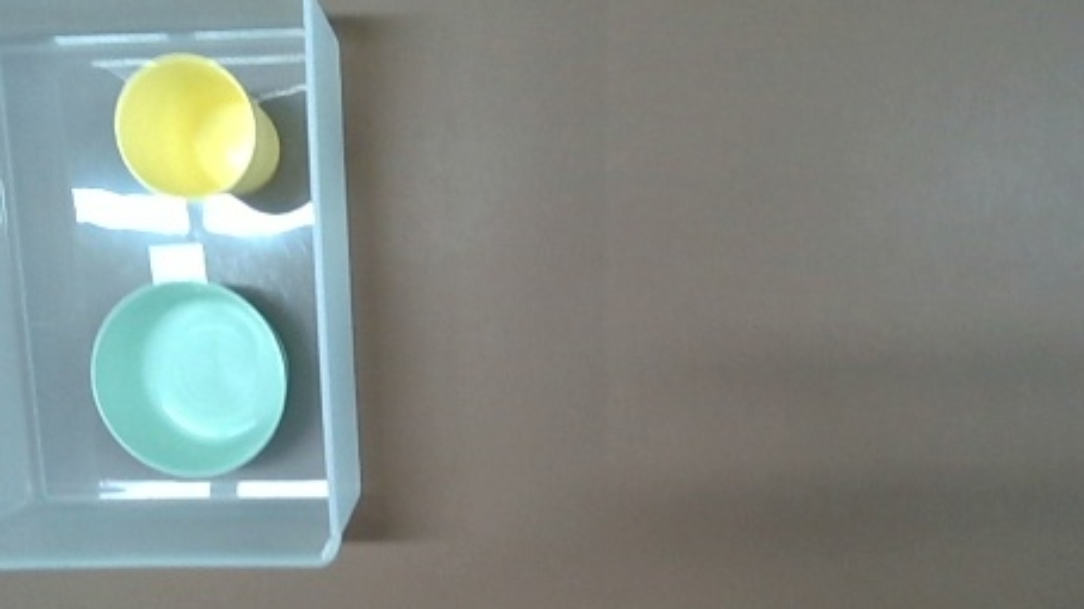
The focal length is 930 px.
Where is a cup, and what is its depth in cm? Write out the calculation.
Position in the image: (194, 139)
Edges: (196, 56), (196, 197)
Size in the image = 197 − 56 = 141 px
Physical size ≈ 8.1 cm
Distance = focal length × physical size ÷ size in the image = 930 × 8.1 ÷ 141 = 53.4 cm
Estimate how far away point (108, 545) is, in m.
0.543
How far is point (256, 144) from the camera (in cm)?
52.4
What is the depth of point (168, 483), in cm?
61.4
